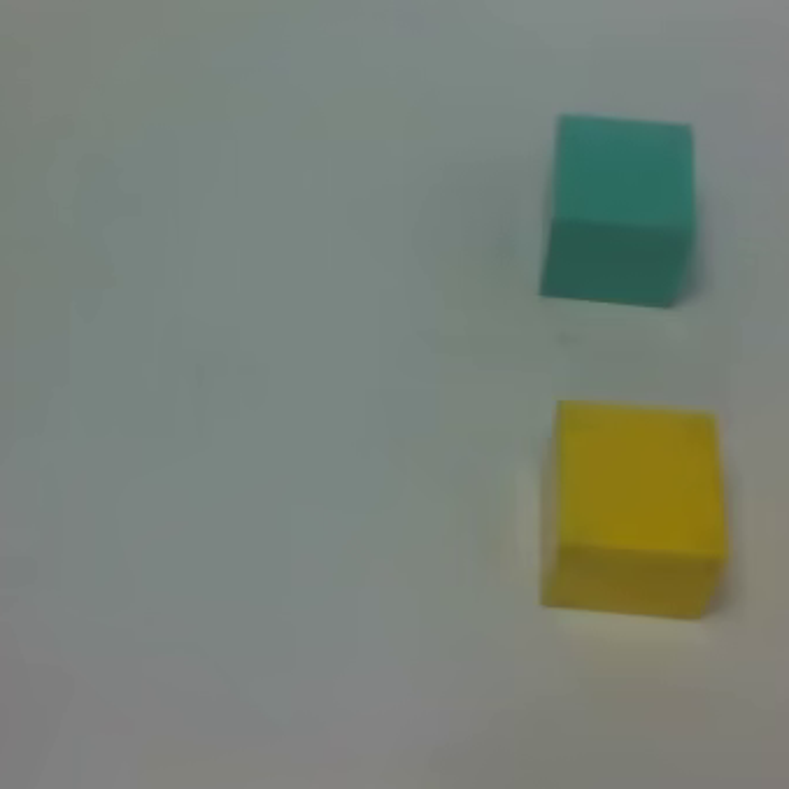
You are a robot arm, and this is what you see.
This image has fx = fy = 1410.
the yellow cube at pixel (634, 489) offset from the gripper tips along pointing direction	19.8 cm.
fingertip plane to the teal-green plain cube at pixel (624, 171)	28.7 cm.
